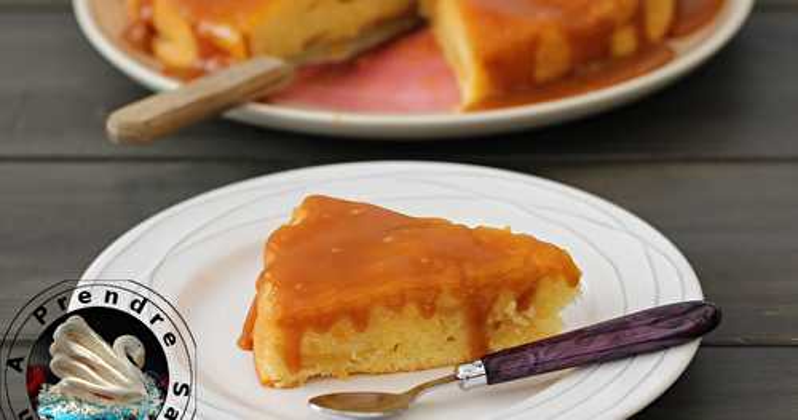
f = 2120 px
The purple marbled spoon handle at pixel (605, 340) and the spot at (648, 200) sit about 15.8 cm from each other.
Depth-wise, of the spot at (452, 245) and the spot at (648, 200), the nearer is the spot at (452, 245).
The picture puts the purple marbled spoon handle at pixel (605, 340) at a depth of 64.4 cm.
Measured from the camera, the spot at (470, 131) is 82.0 cm away.
The spot at (774, 293) is at a depth of 72.9 cm.
The actual distance between the spot at (774, 293) and the spot at (452, 245) is close to 12.8 cm.
